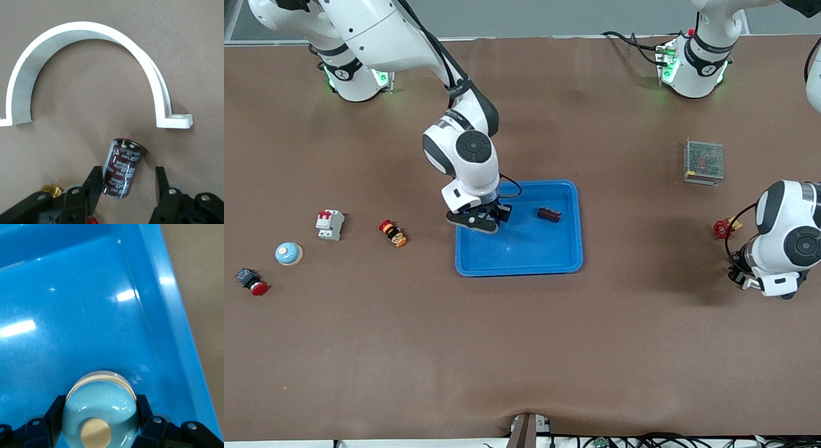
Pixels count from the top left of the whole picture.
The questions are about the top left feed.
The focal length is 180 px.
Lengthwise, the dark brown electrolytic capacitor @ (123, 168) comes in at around 0.051m.
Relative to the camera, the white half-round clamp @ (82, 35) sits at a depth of 0.165m.
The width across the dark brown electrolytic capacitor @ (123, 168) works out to 0.027m.
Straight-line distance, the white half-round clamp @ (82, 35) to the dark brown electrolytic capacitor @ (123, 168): 0.124m.
